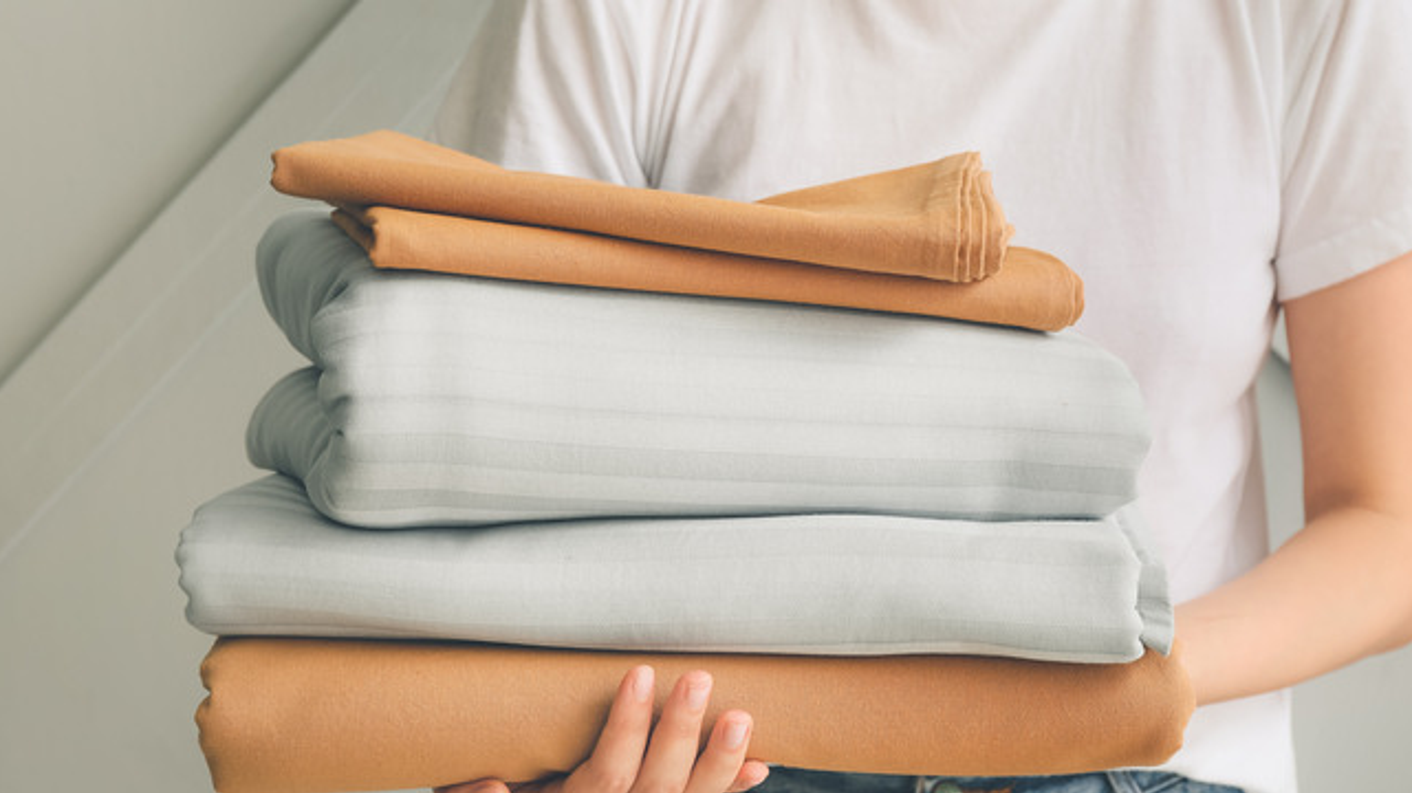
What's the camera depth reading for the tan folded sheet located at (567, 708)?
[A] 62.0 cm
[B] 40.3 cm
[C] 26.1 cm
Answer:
[A] 62.0 cm
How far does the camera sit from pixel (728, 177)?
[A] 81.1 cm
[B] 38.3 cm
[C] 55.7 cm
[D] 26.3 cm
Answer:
[A] 81.1 cm
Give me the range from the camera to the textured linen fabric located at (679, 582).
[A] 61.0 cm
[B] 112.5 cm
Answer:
[A] 61.0 cm
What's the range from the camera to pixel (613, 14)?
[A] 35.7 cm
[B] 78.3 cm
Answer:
[B] 78.3 cm
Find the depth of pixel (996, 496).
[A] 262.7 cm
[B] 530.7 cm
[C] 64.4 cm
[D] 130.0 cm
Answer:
[C] 64.4 cm
